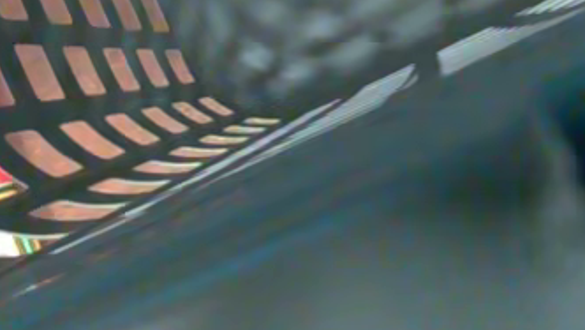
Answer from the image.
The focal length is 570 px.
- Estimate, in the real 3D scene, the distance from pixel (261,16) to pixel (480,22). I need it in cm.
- ~10.7 centimeters
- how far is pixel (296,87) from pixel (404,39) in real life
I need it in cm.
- ~5.8 centimeters
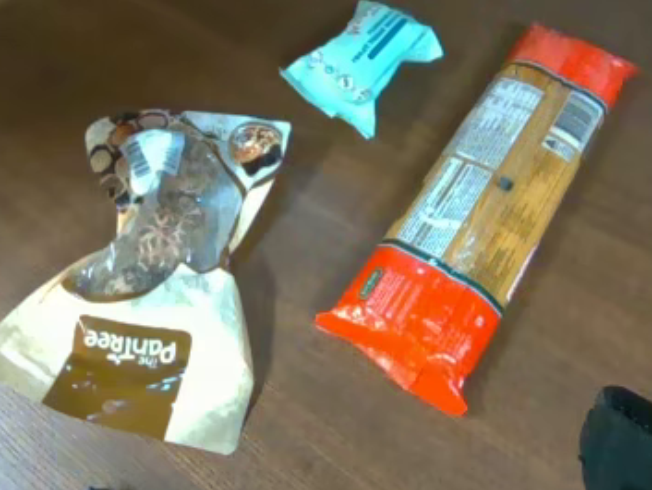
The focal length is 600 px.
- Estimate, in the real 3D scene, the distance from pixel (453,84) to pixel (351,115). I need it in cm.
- ~10.5 centimeters
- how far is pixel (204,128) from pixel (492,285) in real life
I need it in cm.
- ~21.5 centimeters
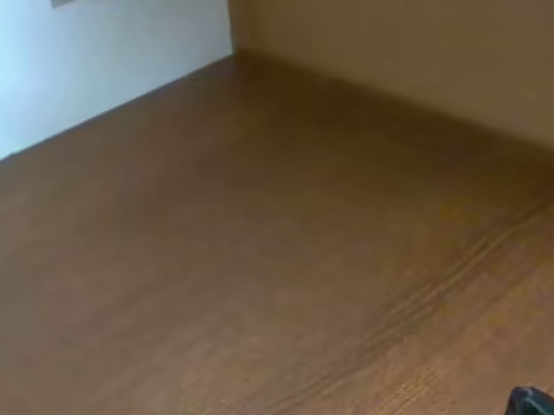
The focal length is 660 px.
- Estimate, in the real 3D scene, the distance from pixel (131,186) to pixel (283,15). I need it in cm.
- ~28.5 centimeters
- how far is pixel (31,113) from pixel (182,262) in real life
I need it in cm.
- ~26.7 centimeters
